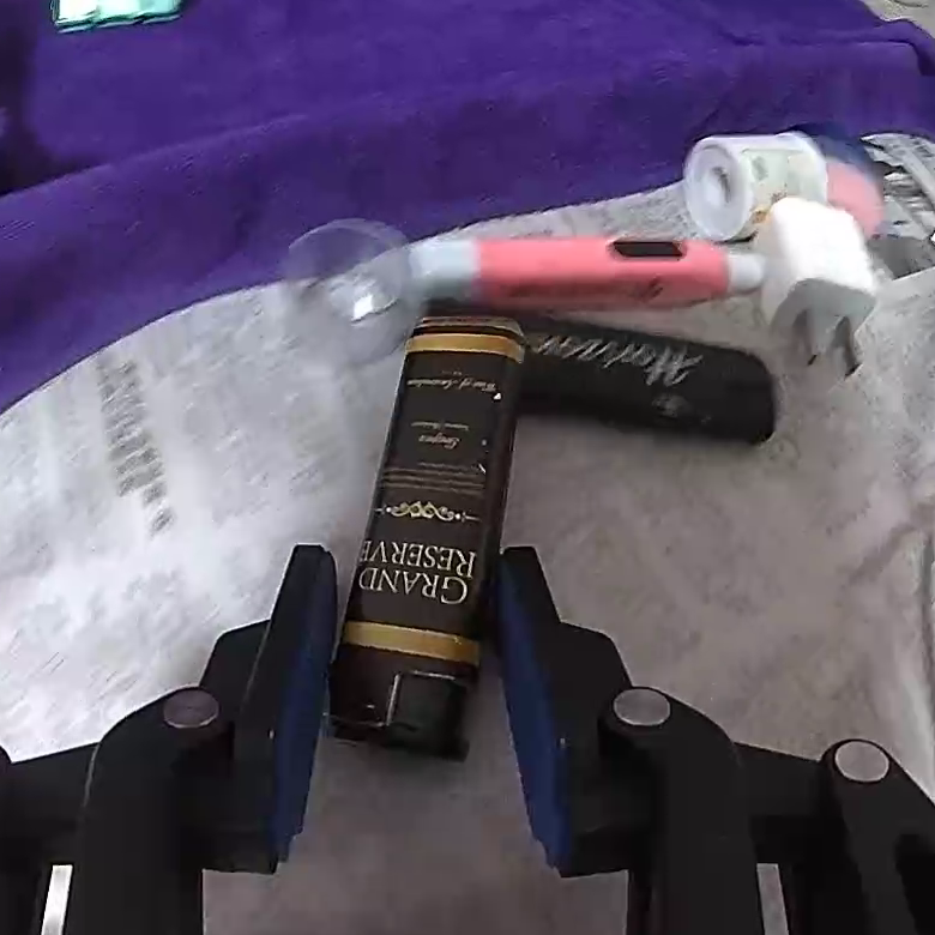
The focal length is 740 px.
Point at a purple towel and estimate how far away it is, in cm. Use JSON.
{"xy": [366, 55], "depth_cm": 21.7}
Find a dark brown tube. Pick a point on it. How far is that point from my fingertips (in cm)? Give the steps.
Where the fingertips would meet: pixel (411, 573), depth ≈ 13.1 cm
Dark brown tube: pixel (412, 628), depth ≈ 11.2 cm
Forward = object depth - fingertip depth = 11.2 - 13.1 = -1.9 cm
Right of the fingertips ≈ 0.0 cm
Down from the fingertips ≈ 0.4 cm
Distance = √(forward² + right² + down²) = √((-1.9)² + 0.0² + 0.4²) = 1.9 cm
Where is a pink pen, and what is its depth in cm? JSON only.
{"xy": [499, 271], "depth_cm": 15.7}
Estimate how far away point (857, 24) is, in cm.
23.1
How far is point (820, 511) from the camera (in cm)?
14.3
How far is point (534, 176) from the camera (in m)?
0.176
